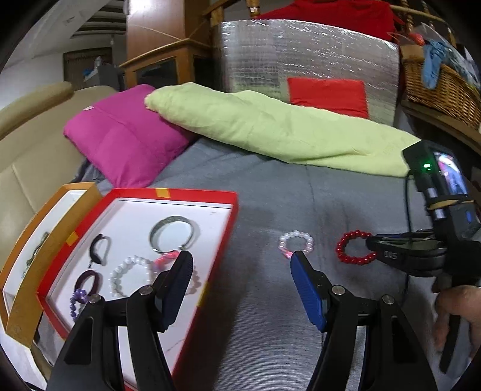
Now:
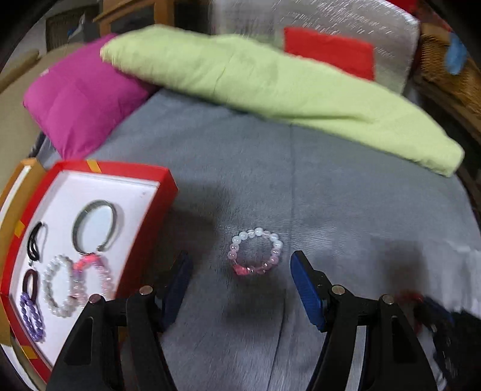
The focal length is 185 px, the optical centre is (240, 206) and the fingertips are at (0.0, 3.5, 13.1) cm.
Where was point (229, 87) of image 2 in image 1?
[258, 139]
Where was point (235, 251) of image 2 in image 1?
[284, 245]
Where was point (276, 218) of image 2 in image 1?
[306, 225]
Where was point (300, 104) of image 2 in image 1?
[311, 148]
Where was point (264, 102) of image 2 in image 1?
[285, 149]
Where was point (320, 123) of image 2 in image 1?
[327, 161]
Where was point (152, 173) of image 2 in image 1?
[222, 197]
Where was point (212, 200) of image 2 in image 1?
[261, 217]
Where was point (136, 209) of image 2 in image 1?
[210, 223]
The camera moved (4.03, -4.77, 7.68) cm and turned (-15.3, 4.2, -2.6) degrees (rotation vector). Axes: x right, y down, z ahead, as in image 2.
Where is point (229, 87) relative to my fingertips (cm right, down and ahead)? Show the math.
In image 1: (258, 139)
Lens distortion: too large to triangulate
Depth by eye ≈ 25.0 cm
Right of the camera ≈ -1.7 cm
Down from the camera ≈ -18.9 cm
Offset = (right, down, depth) - fingertips = (-1.7, -18.9, 25.0) - (0.0, 3.5, 13.1) = (-1.7, -22.4, 11.9) cm
Is that point where the fingertips would close? no
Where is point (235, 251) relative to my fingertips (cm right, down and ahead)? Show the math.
In image 1: (284, 245)
Lens distortion: small
Corrected for the turn = (284, 245) rotated by (15.3, -4.2, 2.6) degrees = (268, 196)
Disparity in y = 196 - 251 = -55 px
Pixels from centre = 196 - 206 = -10 px
Depth = (focal length · move down - pixels from centre · move ahead) / disparity = (185 · (-4.77) - (-10) · 7.68) / (-55) = (-882.45 - (-76.8)) / (-55) = -805.65 / (-55) = 14.6 cm
Right of the camera = (x - centre x) · depth / focal length = (235 - 240) · 14.6 / 185 = -0.4 cm
Down from the camera = (y - centre y) · depth / focal length = (251 - 206) · 14.6 / 185 = 3.6 cm
Offset = (right, down, depth) - fingertips = (-0.4, 3.6, 14.6) - (0.0, 3.5, 13.1) = (-0.4, 0.1, 1.5) cm
Is that point where the fingertips would close? maybe
